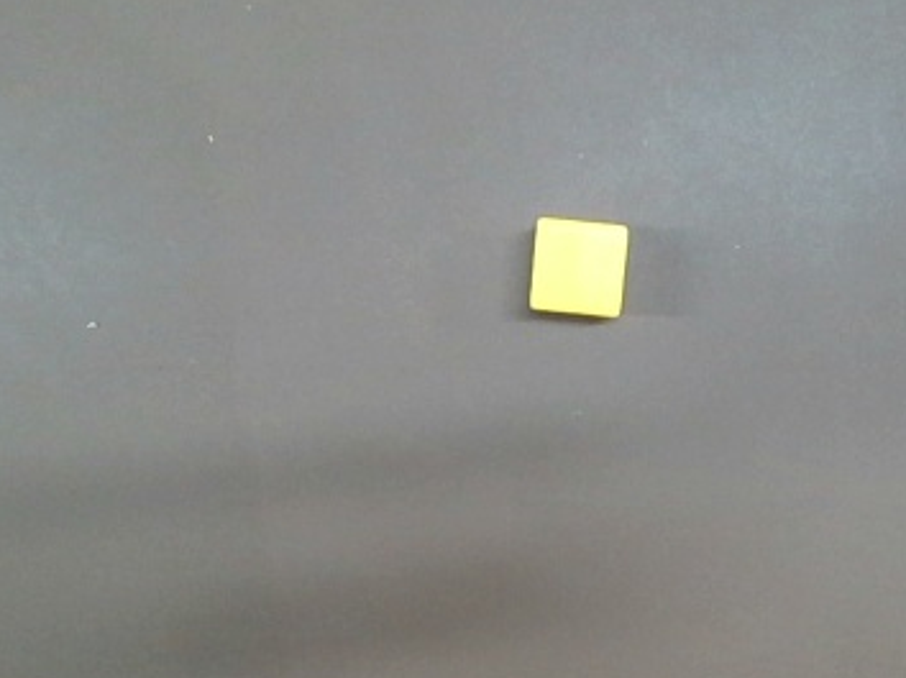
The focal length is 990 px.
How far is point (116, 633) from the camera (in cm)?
63.6
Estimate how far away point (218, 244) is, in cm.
59.5
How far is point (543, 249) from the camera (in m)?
0.553
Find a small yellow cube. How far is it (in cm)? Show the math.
Location: (579, 257)
Opposite edges: (532, 263), (624, 271)
Apparent size = √((624 − 532)² + (271 − 263)²) = 92 px
Real size ≈ 5.2 cm
Distance from the camera = focal length × real size / apparent size = 990 × 5.2 / 92 = 56.0 cm
